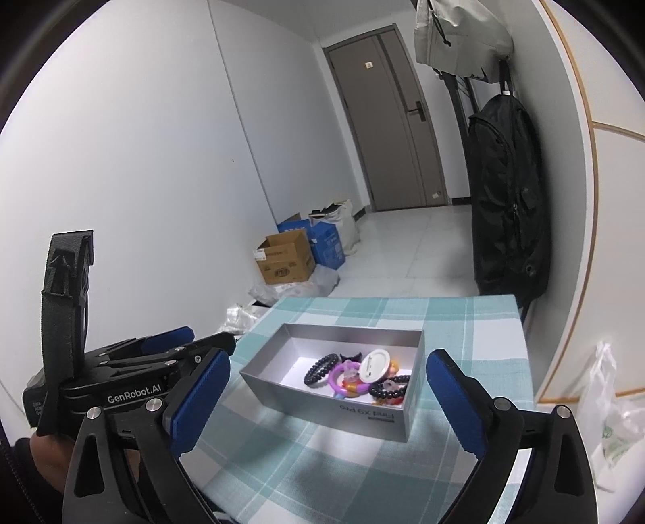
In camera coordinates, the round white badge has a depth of 26.0 centimeters.
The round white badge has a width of 4.3 centimeters.
